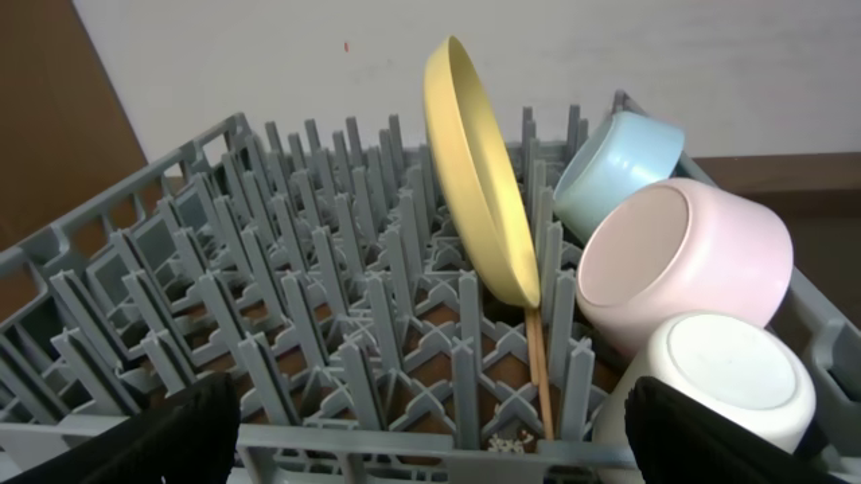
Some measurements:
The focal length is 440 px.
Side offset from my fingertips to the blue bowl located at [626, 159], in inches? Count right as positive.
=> 5.4
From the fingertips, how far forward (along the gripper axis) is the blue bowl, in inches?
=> 9.3
